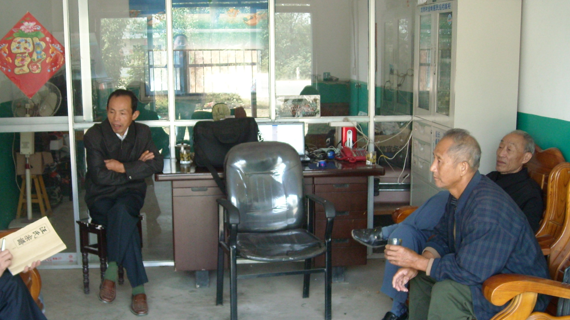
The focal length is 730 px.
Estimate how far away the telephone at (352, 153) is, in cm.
490.1
